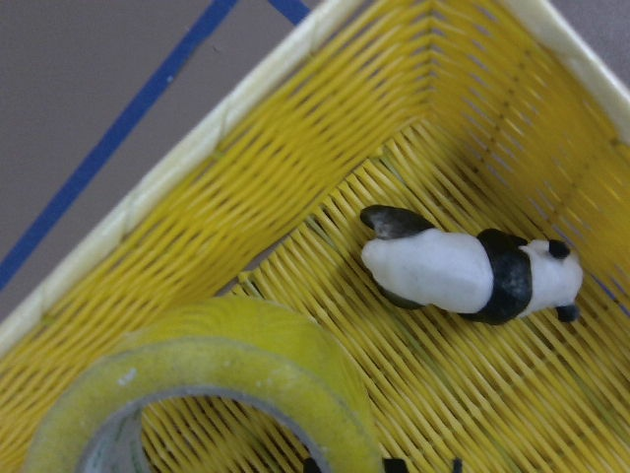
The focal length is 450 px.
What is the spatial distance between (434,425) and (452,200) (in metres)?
0.112

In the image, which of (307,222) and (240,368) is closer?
(240,368)

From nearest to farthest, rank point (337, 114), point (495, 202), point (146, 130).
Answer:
1. point (337, 114)
2. point (495, 202)
3. point (146, 130)

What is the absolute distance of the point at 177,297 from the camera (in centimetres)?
21.7

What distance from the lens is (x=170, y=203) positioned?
16.9cm

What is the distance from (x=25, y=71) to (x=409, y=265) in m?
0.255

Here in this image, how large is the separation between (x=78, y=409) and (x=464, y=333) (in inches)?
6.78

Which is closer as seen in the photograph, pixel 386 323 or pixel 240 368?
pixel 240 368

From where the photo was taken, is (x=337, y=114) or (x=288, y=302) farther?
(x=288, y=302)

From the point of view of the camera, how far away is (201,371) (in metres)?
0.105

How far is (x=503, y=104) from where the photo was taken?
0.593 ft

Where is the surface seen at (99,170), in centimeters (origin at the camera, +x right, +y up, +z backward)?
(-12.5, 3.7, -26.4)

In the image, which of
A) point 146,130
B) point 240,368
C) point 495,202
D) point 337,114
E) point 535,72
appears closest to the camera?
point 240,368

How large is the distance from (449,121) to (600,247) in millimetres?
87

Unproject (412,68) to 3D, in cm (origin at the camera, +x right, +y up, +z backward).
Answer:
(4.2, 7.2, -19.5)

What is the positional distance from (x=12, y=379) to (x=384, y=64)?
7.89 inches

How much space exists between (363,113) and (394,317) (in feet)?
0.332

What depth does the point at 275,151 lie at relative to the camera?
0.591 ft

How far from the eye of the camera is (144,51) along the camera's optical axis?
259 mm

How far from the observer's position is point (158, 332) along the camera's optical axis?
0.118m

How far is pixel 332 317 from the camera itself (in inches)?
9.18

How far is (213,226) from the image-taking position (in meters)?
0.194

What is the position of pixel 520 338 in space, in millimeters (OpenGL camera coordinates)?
(99, -50, -218)
